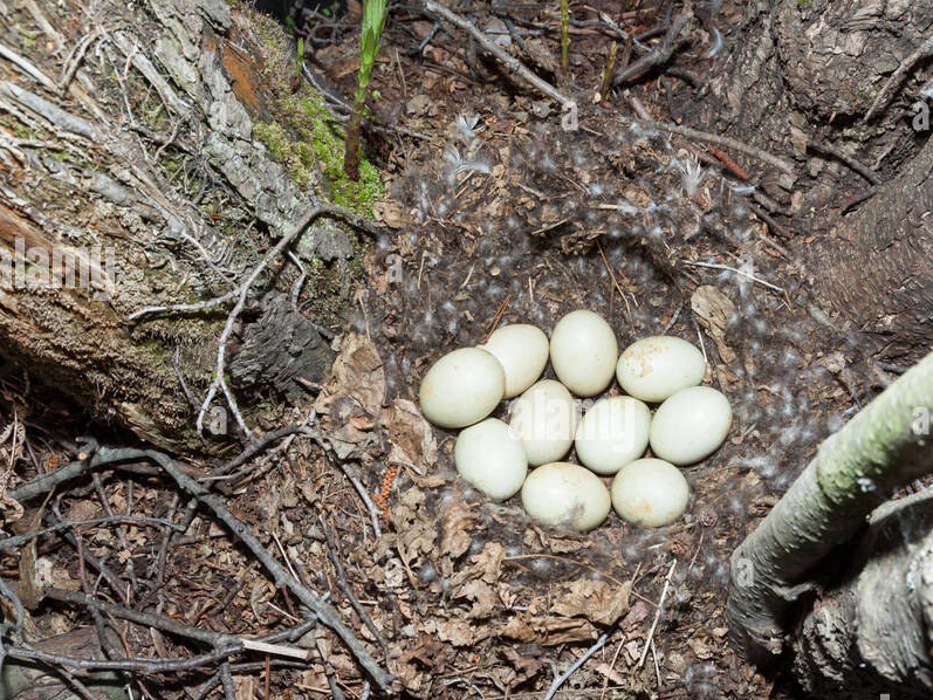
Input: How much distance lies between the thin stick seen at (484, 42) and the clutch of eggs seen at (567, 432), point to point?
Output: 10.8 inches.
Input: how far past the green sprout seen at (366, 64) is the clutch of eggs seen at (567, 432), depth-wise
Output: 3.6 inches.
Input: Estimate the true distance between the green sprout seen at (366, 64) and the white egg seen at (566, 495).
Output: 11.3 inches.
